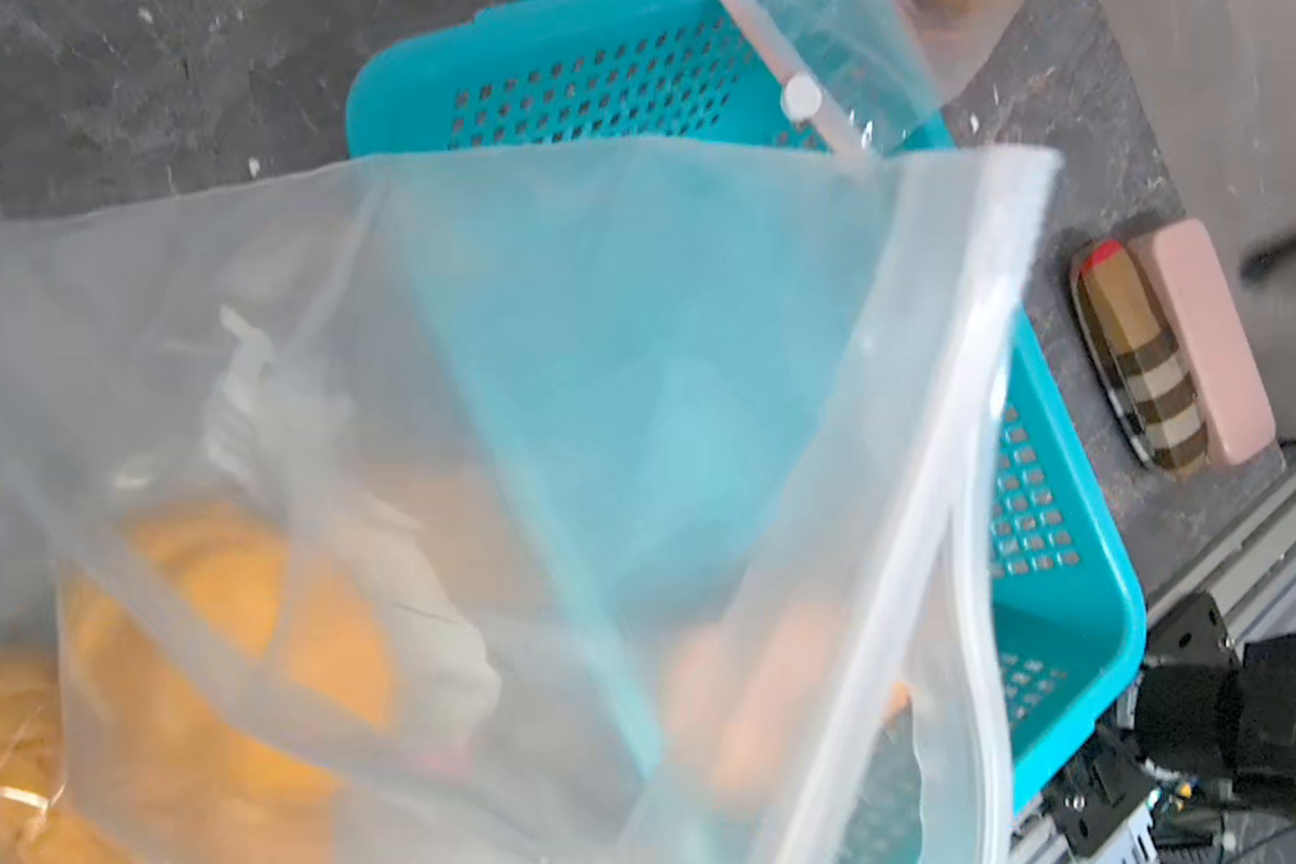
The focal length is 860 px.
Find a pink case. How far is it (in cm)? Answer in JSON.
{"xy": [1173, 256], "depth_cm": 59.7}
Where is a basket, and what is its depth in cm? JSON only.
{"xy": [611, 58], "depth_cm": 35.0}
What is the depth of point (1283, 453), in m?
0.711
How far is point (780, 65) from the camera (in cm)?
35.4
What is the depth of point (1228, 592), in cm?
61.5
